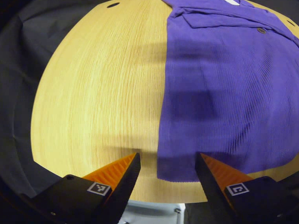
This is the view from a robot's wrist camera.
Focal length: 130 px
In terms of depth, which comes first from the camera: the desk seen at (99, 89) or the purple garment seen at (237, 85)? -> purple garment
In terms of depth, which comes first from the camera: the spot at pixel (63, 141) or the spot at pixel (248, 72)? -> spot at pixel (248, 72)
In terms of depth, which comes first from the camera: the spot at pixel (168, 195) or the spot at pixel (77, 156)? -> spot at pixel (168, 195)
